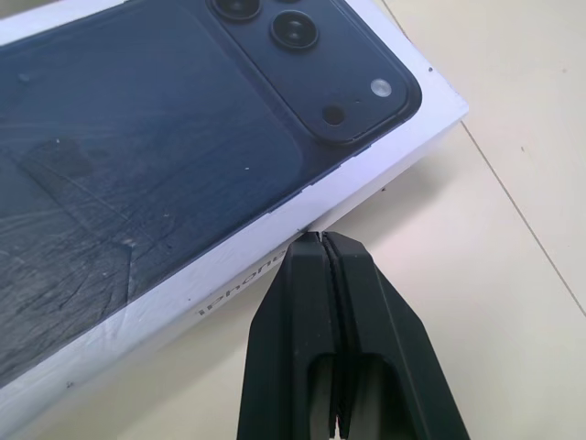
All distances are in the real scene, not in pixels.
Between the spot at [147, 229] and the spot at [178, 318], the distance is 0.023m.
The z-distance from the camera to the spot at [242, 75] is 0.111m.
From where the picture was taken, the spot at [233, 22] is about 0.117m away.
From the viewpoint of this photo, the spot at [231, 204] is 0.096m away.
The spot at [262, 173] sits 0.101m from the camera.
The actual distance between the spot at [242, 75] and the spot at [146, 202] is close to 0.049m.
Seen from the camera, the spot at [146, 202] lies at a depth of 0.094m.
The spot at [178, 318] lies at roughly 0.088m from the camera.
